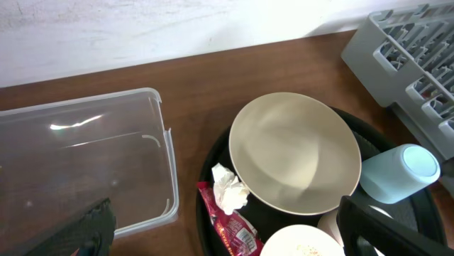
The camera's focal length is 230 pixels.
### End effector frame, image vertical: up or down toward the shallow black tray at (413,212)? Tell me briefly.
Needs to go down.

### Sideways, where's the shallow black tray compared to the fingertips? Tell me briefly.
Around 296 mm right.

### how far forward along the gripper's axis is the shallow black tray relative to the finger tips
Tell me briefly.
Roughly 197 mm.

